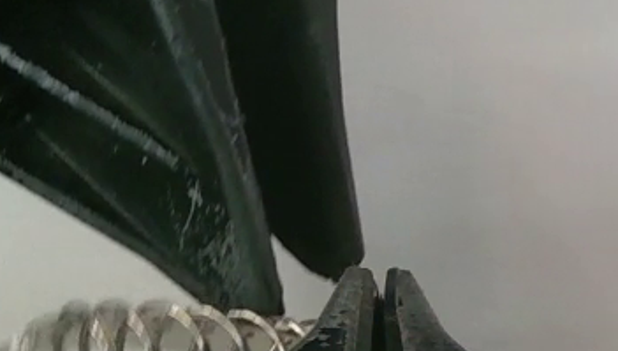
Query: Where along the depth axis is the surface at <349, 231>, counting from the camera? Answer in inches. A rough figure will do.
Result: 7 inches
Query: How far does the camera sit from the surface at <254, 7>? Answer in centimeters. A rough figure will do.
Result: 19 centimeters
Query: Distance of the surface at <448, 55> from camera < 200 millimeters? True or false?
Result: False
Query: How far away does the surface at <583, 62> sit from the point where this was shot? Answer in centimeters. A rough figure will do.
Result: 42 centimeters
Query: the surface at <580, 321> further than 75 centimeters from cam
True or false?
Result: False
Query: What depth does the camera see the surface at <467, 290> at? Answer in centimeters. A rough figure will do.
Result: 32 centimeters
